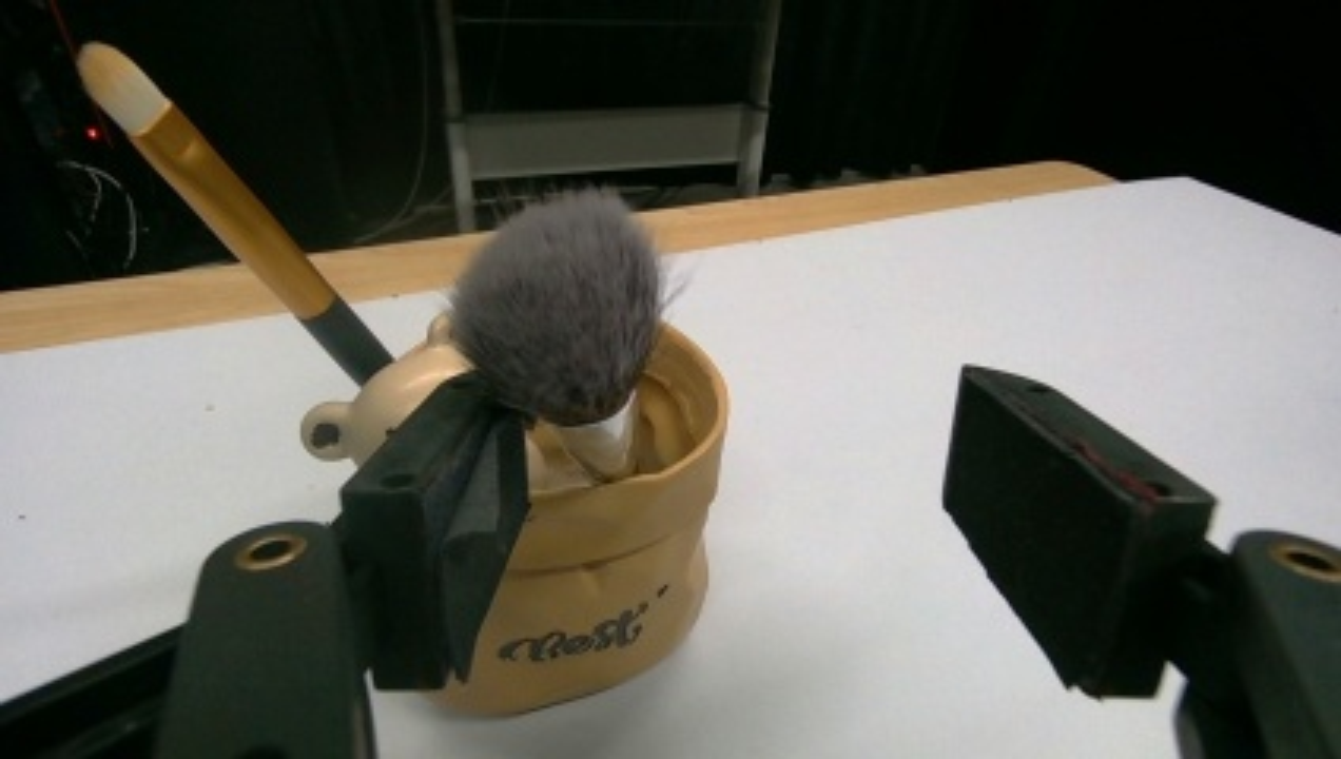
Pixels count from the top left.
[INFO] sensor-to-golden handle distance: 9.3 cm
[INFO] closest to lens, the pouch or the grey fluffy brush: the grey fluffy brush
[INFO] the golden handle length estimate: 5.9 cm
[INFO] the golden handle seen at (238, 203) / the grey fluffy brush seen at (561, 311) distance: 5.2 cm
